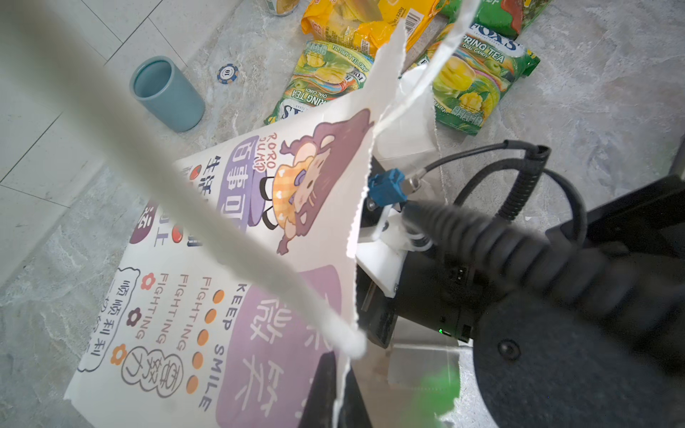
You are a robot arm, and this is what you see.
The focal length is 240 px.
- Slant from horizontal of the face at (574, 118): 0 degrees
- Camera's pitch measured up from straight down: 21 degrees
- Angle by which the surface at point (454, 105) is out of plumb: 72 degrees
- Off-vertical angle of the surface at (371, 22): 76 degrees
